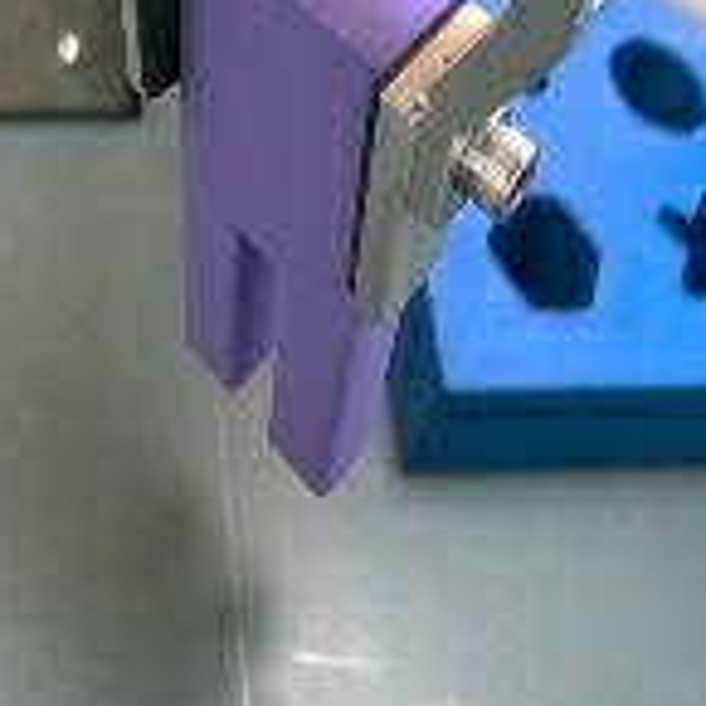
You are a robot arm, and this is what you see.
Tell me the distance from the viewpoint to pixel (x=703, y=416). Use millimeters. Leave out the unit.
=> 292
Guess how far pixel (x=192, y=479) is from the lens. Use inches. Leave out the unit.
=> 10.5
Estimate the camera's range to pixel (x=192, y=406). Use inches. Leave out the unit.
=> 11.0
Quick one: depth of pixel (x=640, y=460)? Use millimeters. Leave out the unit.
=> 312
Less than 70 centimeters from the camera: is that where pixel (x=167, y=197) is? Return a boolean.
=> True
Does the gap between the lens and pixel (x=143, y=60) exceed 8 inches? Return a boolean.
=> False
